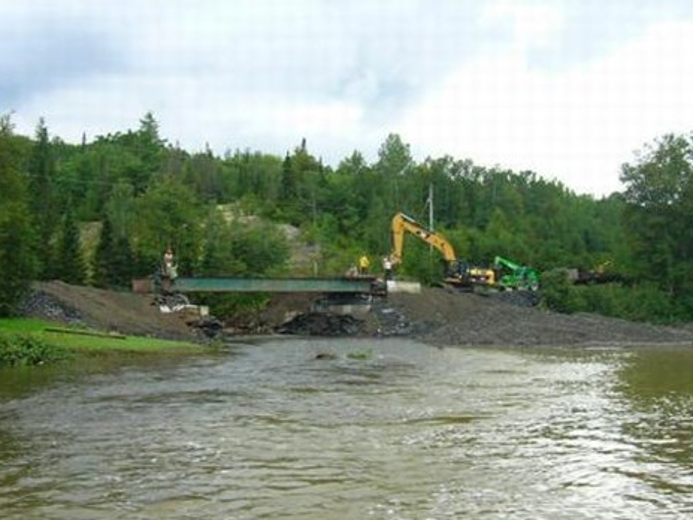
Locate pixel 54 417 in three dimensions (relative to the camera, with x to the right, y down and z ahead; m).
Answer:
(-6.84, 3.69, 20.53)

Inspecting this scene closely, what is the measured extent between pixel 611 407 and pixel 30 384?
1730 centimetres

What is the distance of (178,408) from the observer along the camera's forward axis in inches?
891

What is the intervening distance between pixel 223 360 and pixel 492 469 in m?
24.9

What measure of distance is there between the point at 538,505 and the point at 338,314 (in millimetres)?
55187

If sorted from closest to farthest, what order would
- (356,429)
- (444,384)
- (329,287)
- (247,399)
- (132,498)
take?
(132,498) < (356,429) < (247,399) < (444,384) < (329,287)

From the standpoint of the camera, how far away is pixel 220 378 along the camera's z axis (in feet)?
100

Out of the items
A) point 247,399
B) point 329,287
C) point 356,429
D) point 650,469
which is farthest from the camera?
point 329,287

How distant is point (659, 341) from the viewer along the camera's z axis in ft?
199

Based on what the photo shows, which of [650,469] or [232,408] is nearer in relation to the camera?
[650,469]

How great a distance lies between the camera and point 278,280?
217 feet

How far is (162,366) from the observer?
34598 millimetres

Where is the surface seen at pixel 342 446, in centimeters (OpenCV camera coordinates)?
(-7, 366, 1735)

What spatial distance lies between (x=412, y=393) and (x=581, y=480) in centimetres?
1250

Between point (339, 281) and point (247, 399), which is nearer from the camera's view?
point (247, 399)

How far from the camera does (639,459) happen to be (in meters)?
16.3

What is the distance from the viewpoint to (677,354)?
159 feet

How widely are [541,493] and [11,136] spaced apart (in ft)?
119

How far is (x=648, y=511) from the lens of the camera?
12322mm

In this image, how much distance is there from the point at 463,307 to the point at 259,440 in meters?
53.0

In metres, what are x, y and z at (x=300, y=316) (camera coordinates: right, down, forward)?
(-3.59, 4.41, 69.31)

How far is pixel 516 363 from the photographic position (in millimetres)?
39708

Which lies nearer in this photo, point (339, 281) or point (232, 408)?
point (232, 408)
